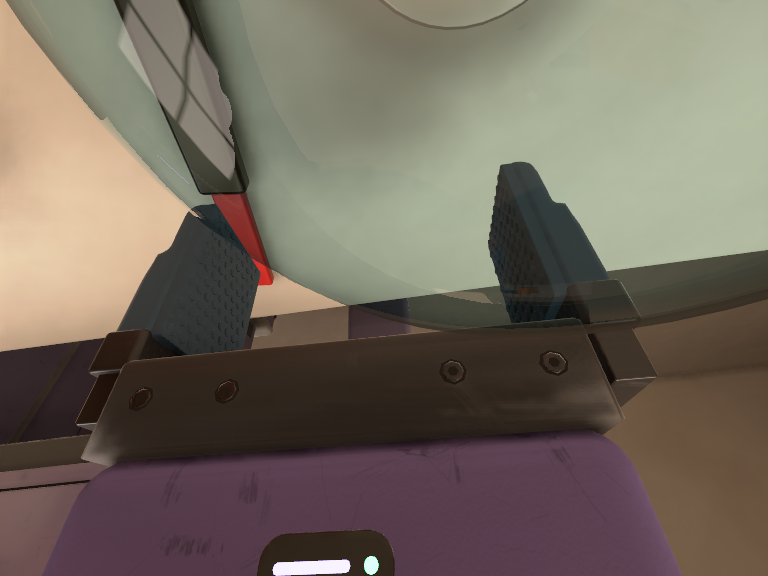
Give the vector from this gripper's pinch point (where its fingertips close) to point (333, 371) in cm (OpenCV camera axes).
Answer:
(-0.2, 3.9, -6.3)

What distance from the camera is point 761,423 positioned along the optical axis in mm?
1815

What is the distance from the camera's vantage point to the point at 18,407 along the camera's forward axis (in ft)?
1.450

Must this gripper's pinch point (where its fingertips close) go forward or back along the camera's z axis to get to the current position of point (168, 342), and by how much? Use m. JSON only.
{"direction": "back", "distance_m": 0.040}

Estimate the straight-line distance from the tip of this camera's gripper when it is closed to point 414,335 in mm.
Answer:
70

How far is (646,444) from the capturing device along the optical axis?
182.2cm

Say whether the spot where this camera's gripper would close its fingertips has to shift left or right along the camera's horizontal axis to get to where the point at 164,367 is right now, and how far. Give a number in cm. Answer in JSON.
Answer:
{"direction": "left", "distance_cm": 3.8}

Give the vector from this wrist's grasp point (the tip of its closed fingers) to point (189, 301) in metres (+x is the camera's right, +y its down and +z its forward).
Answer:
(-0.048, 0.027, -0.030)

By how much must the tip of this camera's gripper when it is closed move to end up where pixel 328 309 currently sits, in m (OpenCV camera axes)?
(-0.219, 0.111, 1.284)

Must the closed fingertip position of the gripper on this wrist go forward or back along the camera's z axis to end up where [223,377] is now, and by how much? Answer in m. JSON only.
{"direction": "back", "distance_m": 0.061}

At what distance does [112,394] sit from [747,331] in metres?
2.508

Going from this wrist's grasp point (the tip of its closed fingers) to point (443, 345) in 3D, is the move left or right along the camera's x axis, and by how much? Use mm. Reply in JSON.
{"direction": "right", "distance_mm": 19}

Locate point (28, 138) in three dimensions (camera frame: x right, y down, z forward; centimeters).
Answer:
(-16.3, -6.8, 15.8)

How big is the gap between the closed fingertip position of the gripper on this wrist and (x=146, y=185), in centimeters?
12.9

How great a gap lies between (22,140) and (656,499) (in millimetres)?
2369

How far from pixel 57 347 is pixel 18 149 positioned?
1.570ft

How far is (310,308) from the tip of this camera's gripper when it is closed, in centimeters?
14.3

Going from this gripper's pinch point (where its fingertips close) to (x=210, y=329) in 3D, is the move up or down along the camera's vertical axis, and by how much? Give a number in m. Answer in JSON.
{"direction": "down", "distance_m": 0.036}

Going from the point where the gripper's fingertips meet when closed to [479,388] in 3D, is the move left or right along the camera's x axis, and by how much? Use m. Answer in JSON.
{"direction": "right", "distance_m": 0.024}

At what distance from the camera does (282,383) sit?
6.6 cm
